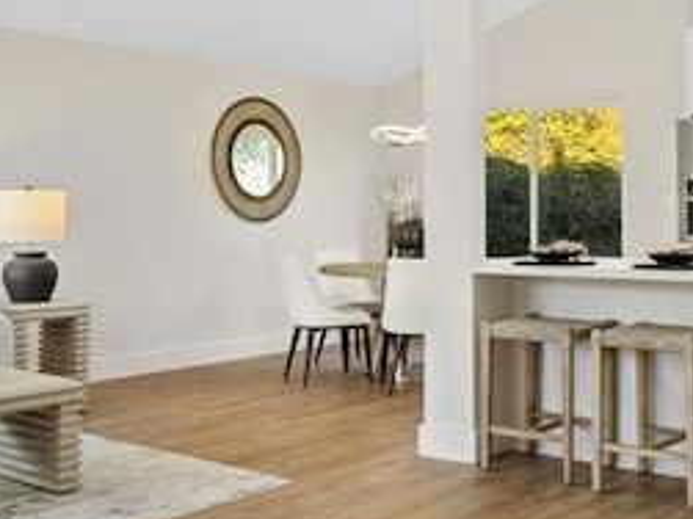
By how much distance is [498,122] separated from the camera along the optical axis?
841 cm

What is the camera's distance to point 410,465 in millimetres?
4407

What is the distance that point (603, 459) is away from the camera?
13.4 ft

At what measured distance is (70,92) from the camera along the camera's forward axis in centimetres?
677

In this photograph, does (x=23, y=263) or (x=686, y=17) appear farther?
(x=686, y=17)

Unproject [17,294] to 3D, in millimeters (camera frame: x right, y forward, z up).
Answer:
(-1939, 5893, -203)

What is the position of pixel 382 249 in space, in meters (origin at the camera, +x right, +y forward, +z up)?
(0.35, 9.21, 0.09)

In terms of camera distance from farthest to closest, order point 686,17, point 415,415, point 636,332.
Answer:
1. point 686,17
2. point 415,415
3. point 636,332

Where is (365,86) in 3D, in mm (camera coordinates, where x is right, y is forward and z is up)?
(188, 9008, 1594)

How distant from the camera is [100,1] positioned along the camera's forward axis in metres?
6.40

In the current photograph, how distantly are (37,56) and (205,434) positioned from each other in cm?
303

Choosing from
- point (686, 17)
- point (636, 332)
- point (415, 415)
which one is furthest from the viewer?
point (686, 17)

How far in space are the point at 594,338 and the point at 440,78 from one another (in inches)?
57.6

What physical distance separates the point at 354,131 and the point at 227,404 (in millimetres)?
3762

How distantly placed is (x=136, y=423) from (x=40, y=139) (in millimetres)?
2278

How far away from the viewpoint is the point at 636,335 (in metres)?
3.90

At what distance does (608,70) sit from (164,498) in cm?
526

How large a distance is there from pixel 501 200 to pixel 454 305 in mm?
4008

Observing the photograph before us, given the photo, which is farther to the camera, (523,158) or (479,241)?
(523,158)

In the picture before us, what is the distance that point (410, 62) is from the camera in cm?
864

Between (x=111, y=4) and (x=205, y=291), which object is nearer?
(x=111, y=4)

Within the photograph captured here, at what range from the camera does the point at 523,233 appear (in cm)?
830

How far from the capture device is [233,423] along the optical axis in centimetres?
532
